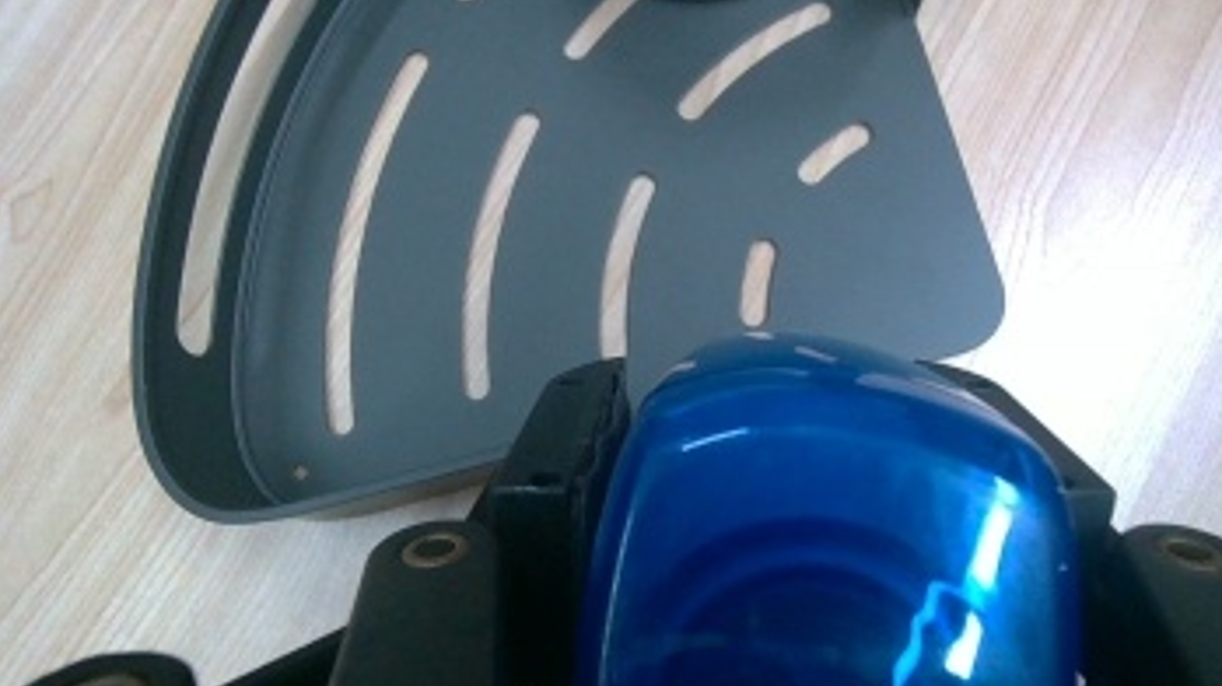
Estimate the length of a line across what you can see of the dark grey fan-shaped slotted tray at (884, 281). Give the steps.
Real size ~ 22.0 cm
Opposite edges: (140, 279), (932, 83)
Size in the image = sqrt((932 - 140)**2 + (279 - 83)**2) = 816 px
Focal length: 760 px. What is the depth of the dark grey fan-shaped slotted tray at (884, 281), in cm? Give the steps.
Distance = focal length * real size / size in the image = 760 * 22.0 / 816 = 20.5 cm
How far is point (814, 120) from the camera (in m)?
0.23
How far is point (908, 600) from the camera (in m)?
0.07
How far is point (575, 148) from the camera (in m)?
0.23
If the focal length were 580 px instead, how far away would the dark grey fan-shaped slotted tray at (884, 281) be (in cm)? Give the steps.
Distance = focal length * real size / size in the image = 580 * 22.0 / 816 = 15.6 cm
